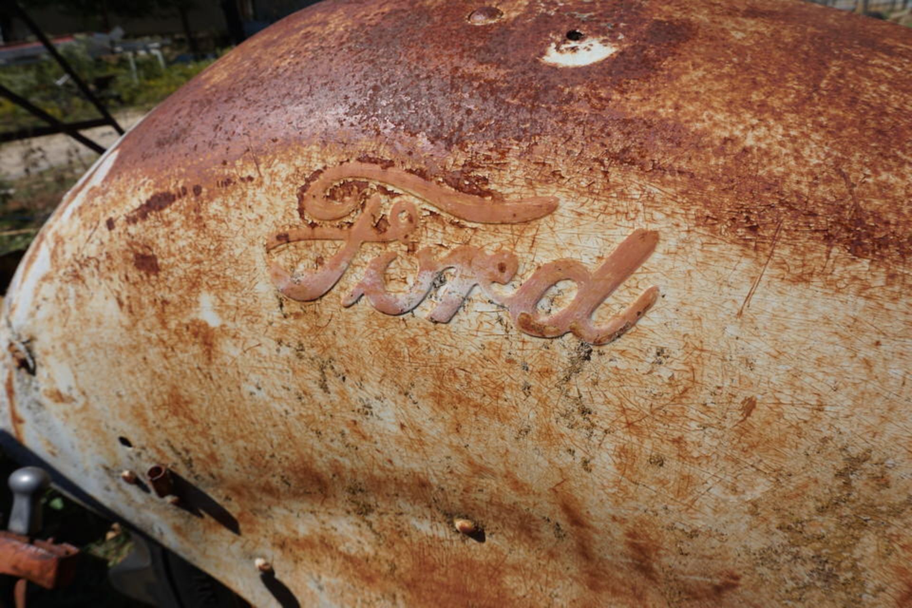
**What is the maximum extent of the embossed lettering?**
Around 21.0 cm.

